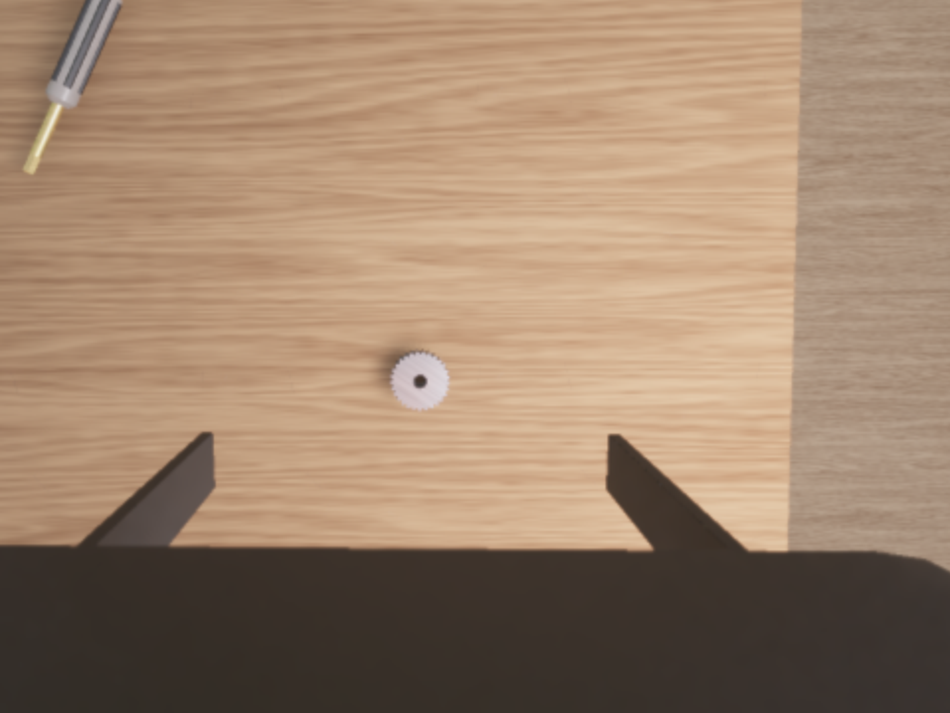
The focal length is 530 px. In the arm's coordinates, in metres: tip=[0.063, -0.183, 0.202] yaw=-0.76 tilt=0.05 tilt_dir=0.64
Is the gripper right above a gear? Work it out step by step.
Gear: at (426, 389)
Where the gripper would land: (407, 358)
Offset right in the image ≈ 0.010 m
Offset up in the image ≈ -0.017 m
Image right, in the arm's axes = (cos(yaw), sin(yaw)) = (cos(-0.76), sin(-0.76)) = (0.725, -0.689)
Image up, in the arm's axes = (-sin(yaw), cos(yaw)) = (0.689, 0.725)
Move = offset right · image right + offset up · image up = 0.010 · (0.725, -0.689) + (-0.017) · (0.689, 0.725) = (-0.004, -0.019) m
New position = tip + move = (0.063, -0.183) + (-0.004, -0.019) = (0.059, -0.202) m
Distance to move = √((-0.004)² + (-0.019)²) = 0.019 m
Lined up (within 0.02 m)? 0.019 < 0.02, so yes
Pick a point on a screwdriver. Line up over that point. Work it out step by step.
Screwdriver: at (78, 62)
Where the gripper would land: (407, 358)
Offset right in the image ≈ -0.176 m
Offset up in the image ≈ 0.159 m
Image right, in the arm's axes = (cos(yaw), sin(yaw)) = (cos(-0.76), sin(-0.76)) = (0.725, -0.689)
Image up, in the arm's axes = (-sin(yaw), cos(yaw)) = (0.689, 0.725)
Move = offset right · image right + offset up · image up = -0.176 · (0.725, -0.689) + 0.159 · (0.689, 0.725) = (-0.018, 0.237) m
New position = tip + move = (0.063, -0.183) + (-0.018, 0.237) = (0.045, 0.054) m
Distance to move = √((-0.018)² + 0.237²) = 0.238 m
Lined up to begin with (within 0.02 m)? 0.238 ≥ 0.02, so no
